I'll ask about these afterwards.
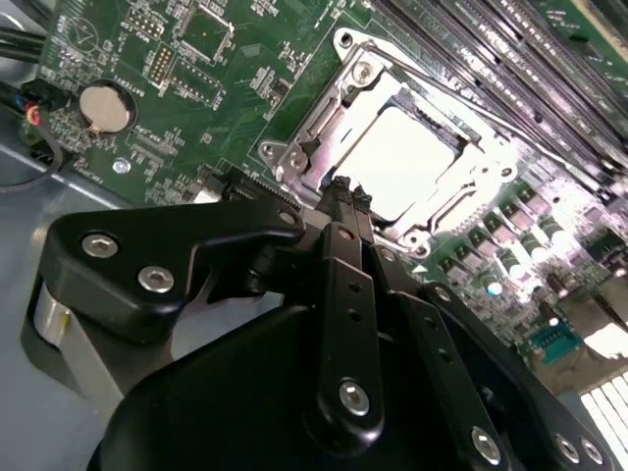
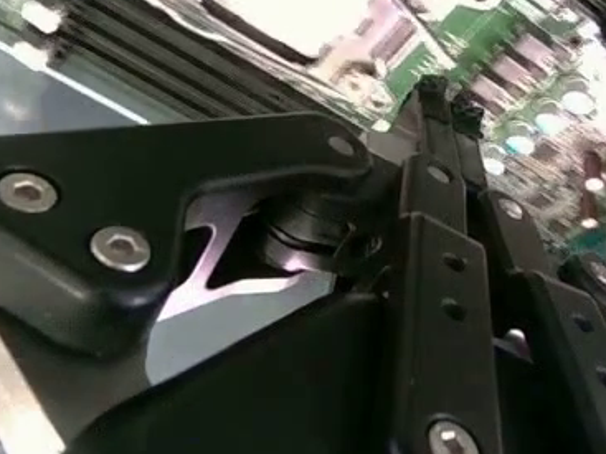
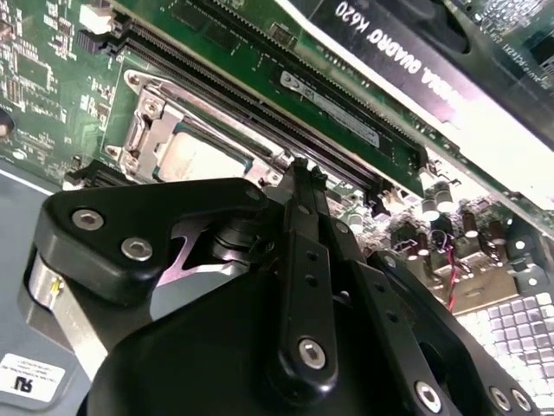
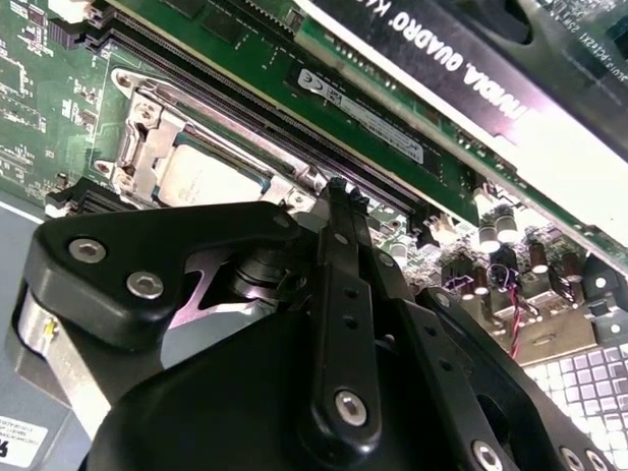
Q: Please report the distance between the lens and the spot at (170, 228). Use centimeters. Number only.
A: 8.9
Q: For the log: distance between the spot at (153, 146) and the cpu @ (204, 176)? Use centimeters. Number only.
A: 2.3
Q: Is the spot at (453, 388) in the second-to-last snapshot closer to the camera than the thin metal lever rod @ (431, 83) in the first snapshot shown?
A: yes
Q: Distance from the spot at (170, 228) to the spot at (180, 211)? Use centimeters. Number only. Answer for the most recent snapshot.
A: 0.8
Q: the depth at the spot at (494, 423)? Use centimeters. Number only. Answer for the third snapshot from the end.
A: 6.8
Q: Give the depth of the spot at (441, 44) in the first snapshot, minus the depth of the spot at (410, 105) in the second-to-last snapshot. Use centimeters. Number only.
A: 7.8
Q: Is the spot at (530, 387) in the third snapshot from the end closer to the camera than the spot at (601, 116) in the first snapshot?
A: yes
